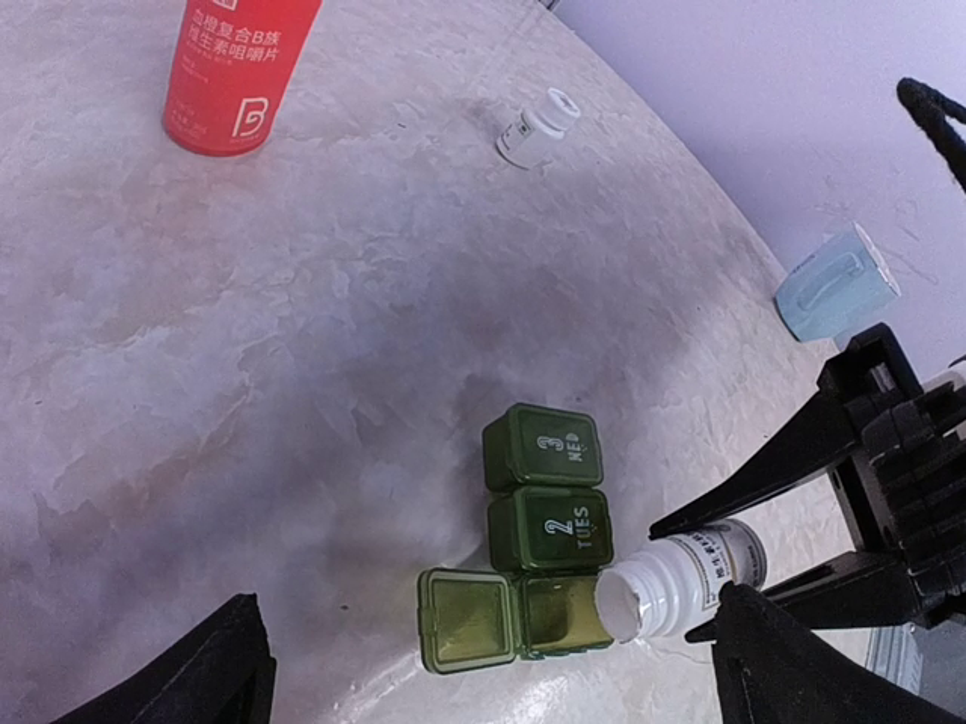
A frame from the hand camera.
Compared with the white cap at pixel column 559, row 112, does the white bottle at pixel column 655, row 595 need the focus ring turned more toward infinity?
no
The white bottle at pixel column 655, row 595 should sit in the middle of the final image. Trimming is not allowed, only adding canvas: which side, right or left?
right
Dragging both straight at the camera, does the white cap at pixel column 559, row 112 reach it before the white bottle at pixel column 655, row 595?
no
